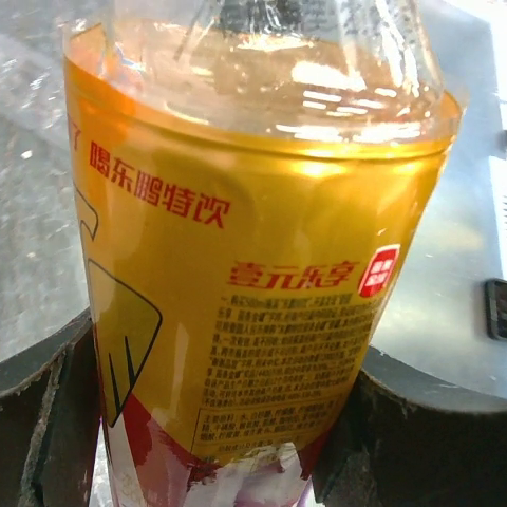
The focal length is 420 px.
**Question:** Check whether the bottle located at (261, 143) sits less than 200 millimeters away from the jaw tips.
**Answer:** Yep

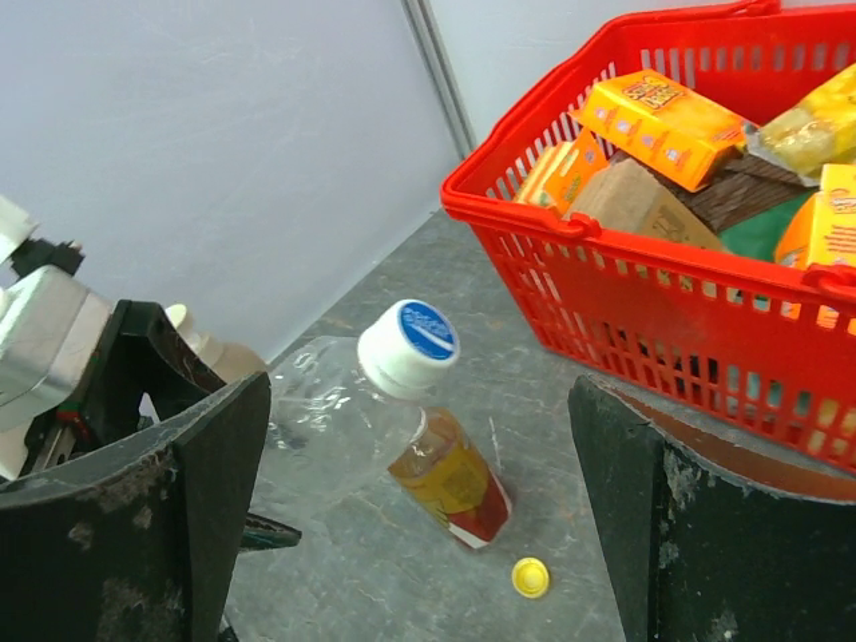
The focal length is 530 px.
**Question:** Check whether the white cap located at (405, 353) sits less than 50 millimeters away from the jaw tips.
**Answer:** Yep

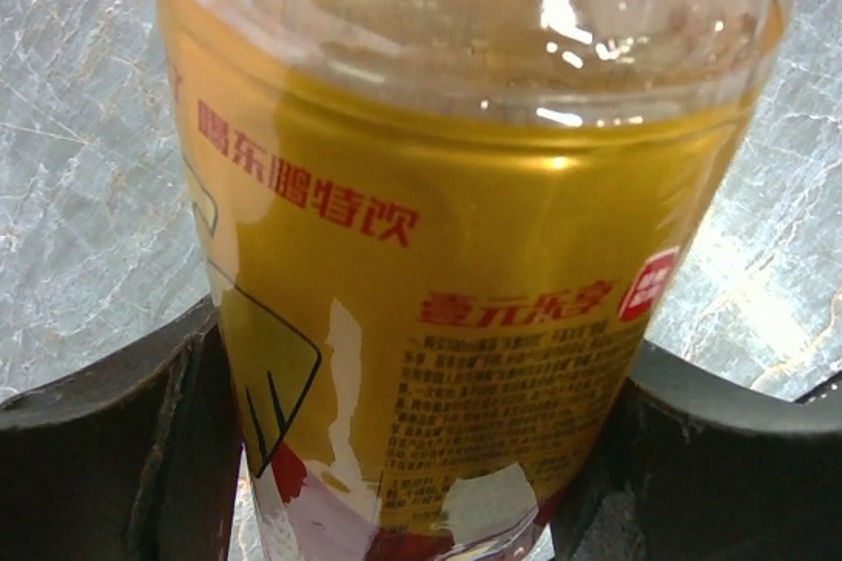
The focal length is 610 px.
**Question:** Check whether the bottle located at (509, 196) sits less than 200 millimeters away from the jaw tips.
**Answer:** Yep

